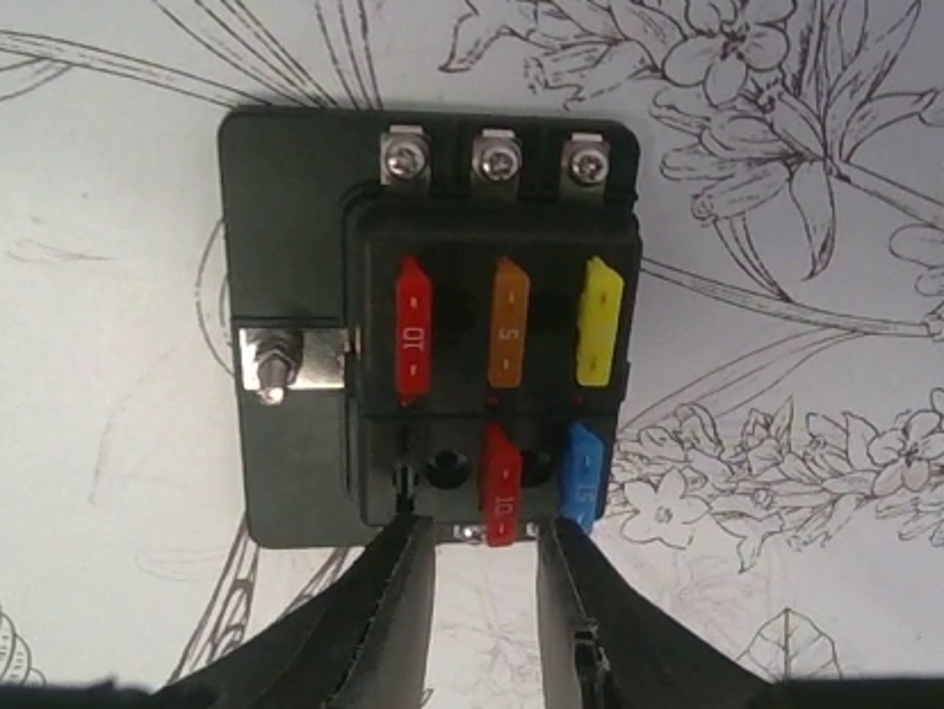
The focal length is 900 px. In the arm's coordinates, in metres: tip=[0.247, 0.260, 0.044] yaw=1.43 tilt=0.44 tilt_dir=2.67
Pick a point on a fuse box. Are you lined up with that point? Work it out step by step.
Fuse box: pixel (422, 356)
Where the gripper would land: (454, 495)
Gap right in the image ≈ -0.005 m
Gap up in the image ≈ 0.029 m
Image right, in the arm's axes = (cos(yaw), sin(yaw)) = (cos(1.43), sin(1.43)) = (0.140, 0.990)
Image up, in the arm's axes = (-sin(yaw), cos(yaw)) = (-0.990, 0.140)
Move = gap right * image right + gap up * image up = -0.005 * (0.140, 0.990) + 0.029 * (-0.990, 0.140) = (-0.029, -0.001) m
Goal = tip + move = (0.247, 0.260) + (-0.029, -0.001) = (0.218, 0.259) m
Length of the move = sqrt((-0.029)^2 + (-0.001)^2) = 0.029 m
Lined up (within 0.02 m)? 0.029 >= 0.02, so no
